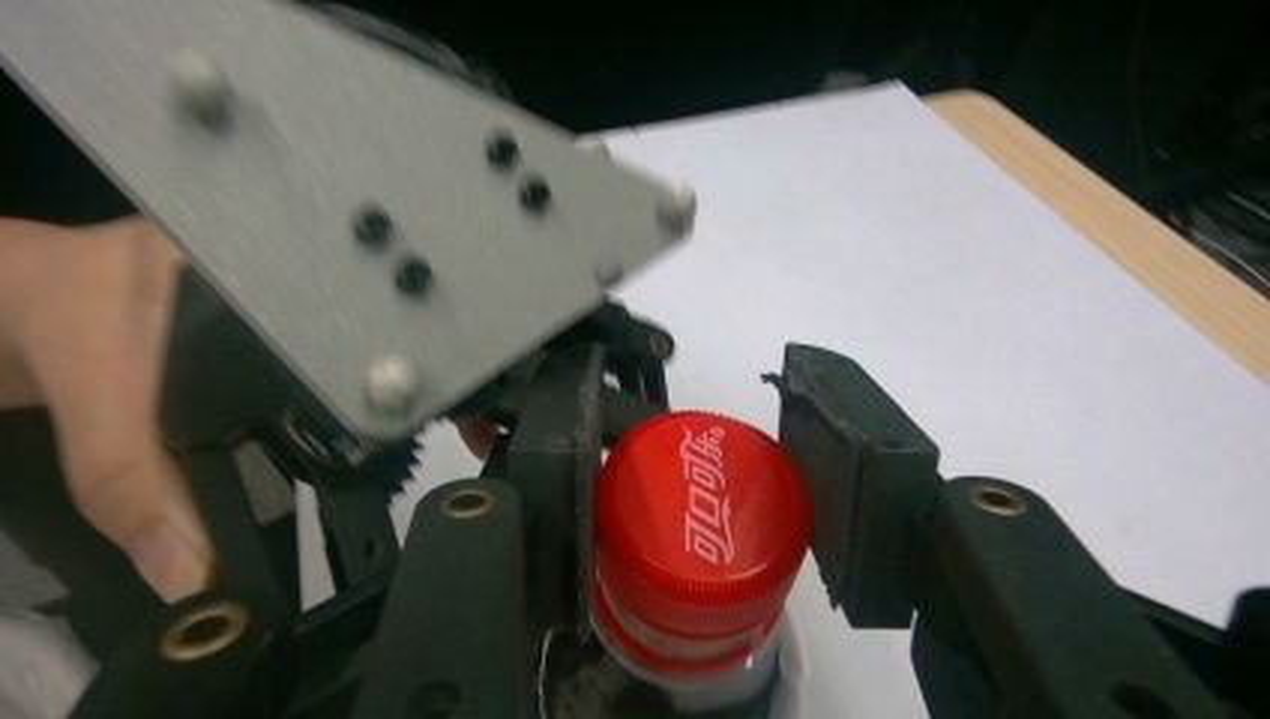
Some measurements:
What does the red cap at pixel (696, 519) measure across?
A) 0.021 m
B) 0.032 m
-> B) 0.032 m
